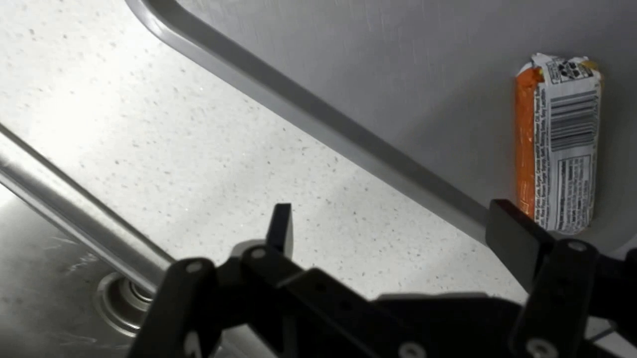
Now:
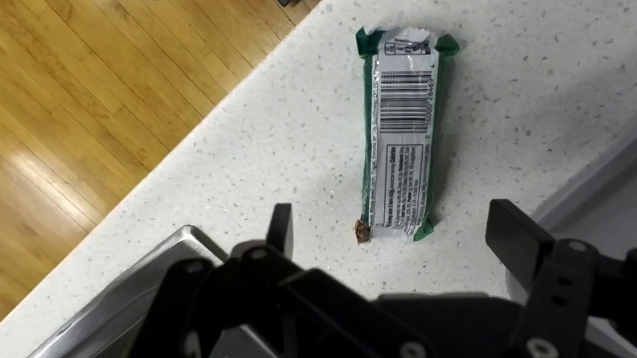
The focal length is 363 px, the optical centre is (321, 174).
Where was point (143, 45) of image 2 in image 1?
out of view
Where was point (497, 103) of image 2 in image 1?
out of view
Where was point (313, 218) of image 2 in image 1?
out of view
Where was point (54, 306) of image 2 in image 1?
out of view
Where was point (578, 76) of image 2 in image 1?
out of view
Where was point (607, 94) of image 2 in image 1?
out of view
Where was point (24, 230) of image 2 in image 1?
out of view
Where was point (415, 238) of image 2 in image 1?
out of view
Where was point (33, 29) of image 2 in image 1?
out of view
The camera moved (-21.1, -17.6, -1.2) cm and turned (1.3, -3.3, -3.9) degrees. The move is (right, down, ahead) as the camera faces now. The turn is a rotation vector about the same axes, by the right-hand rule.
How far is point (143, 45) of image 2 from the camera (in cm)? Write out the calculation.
In image 1: out of view, so can't triangulate
Estimated depth: about 109.9 cm
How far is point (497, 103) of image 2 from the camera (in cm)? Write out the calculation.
In image 1: out of view, so can't triangulate
Estimated depth: about 20.4 cm
